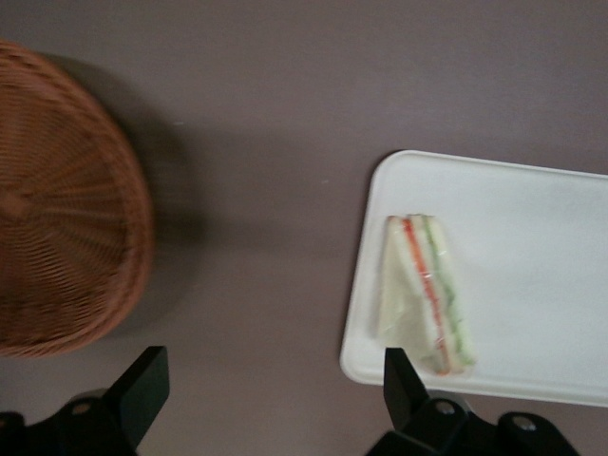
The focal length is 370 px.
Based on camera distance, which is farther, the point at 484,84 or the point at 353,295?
the point at 353,295

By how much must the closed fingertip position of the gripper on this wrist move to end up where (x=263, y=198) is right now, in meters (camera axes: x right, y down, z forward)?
(-0.031, -0.087, 0.204)

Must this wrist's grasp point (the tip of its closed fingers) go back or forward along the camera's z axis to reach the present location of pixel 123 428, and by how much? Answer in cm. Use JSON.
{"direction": "back", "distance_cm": 5.1}

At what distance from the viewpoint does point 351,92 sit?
13.31 inches

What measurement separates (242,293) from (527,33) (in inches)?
14.41

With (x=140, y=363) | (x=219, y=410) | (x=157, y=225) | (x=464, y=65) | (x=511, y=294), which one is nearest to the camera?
(x=140, y=363)

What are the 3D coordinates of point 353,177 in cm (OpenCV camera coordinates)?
(4.6, -5.5, 36.2)

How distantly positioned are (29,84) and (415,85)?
330 millimetres

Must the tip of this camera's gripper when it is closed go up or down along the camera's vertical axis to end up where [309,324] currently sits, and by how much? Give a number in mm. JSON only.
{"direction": "down", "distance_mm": 50}

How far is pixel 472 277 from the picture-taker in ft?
1.294

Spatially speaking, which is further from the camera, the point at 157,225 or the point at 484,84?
the point at 157,225

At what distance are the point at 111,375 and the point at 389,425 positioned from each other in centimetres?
34.3

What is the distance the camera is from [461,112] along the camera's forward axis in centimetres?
34.4

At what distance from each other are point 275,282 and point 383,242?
4.81 inches

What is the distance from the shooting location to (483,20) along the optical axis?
1.050ft

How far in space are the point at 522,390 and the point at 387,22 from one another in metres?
0.435

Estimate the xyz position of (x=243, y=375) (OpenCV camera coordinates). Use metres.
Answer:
(-0.074, 0.168, 0.434)

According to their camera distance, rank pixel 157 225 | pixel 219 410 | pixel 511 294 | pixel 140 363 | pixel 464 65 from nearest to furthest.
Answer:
pixel 140 363
pixel 464 65
pixel 157 225
pixel 511 294
pixel 219 410

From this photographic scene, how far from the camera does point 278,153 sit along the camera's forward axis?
0.354 m

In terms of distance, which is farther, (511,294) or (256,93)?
(511,294)

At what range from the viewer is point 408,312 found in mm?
390

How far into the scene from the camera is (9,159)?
1.111 feet

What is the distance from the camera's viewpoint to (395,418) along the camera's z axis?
0.419 ft

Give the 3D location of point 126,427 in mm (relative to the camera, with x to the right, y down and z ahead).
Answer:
(-56, 61, 114)

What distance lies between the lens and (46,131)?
33.0 cm

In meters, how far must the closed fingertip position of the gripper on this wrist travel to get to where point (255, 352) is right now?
0.278

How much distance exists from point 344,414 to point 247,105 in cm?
37.3
